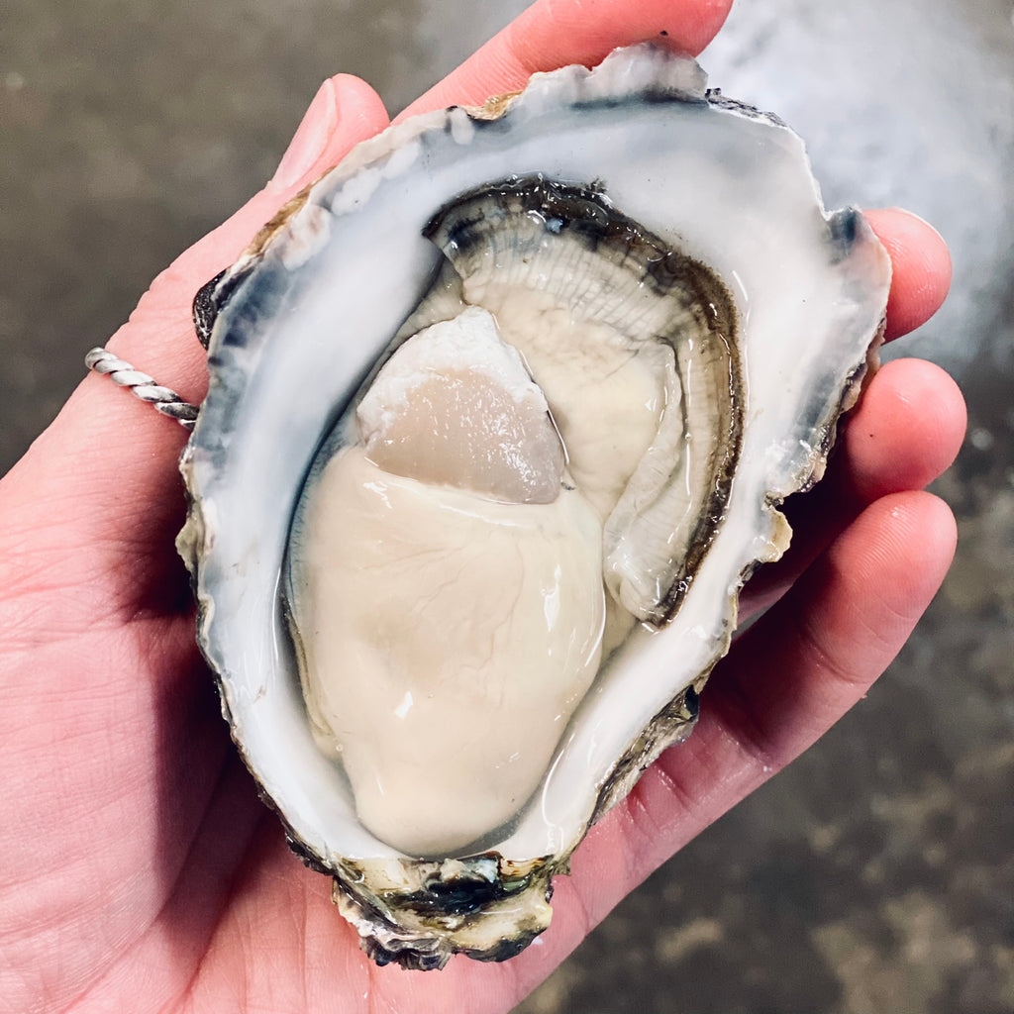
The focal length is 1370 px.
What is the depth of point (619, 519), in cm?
17.4
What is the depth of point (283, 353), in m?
0.158
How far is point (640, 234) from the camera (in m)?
0.172
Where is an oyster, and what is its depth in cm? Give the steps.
Location: (505, 472)
Opposite edges: (335, 898), (682, 60)
Apparent span = sqrt((682 - 335)^2 + (898 - 60)^2) = 907 px
Real span ≈ 11.0 cm
Distance from the camera = focal length * real span / apparent span = 1370 * 11.0 / 907 = 16.6 cm
